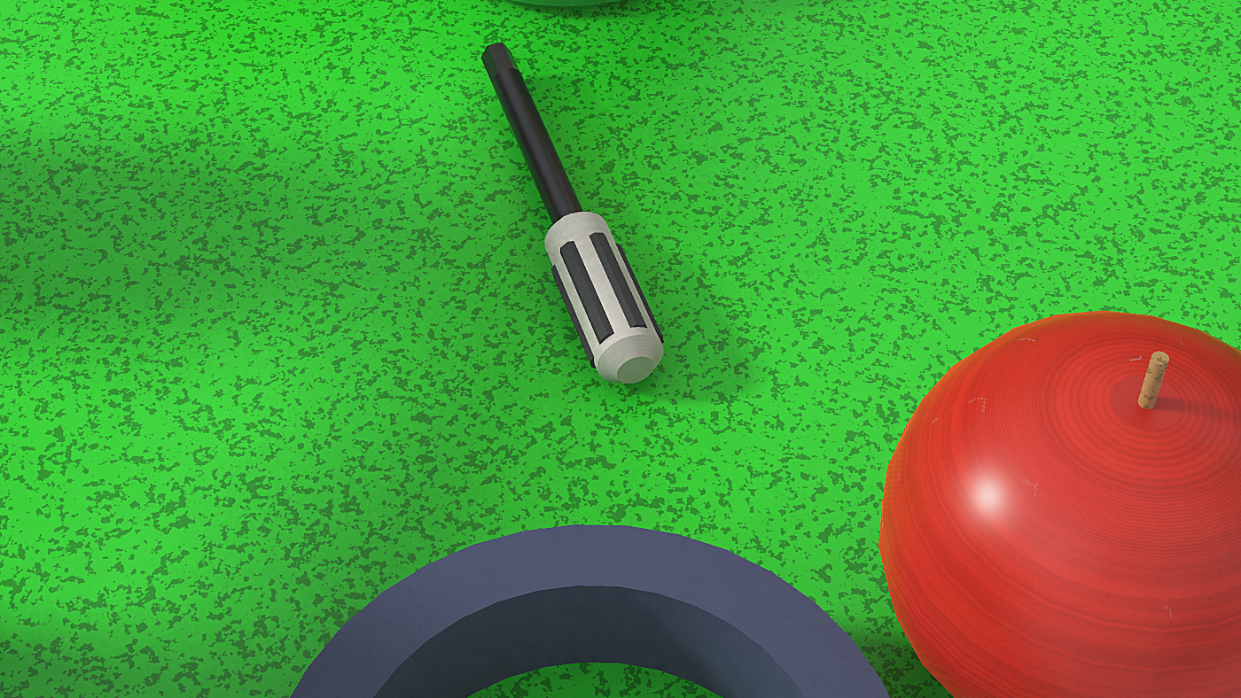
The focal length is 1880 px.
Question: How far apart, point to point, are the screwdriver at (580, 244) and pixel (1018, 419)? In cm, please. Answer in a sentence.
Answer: It comes to 12.0cm.

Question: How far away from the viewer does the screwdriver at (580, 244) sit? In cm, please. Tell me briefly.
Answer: About 37.5cm from the camera.

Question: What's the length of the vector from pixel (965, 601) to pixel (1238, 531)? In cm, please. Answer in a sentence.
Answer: They're about 4.0cm apart.

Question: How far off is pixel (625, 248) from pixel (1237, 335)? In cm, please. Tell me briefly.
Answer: Estimated: 12.5cm.

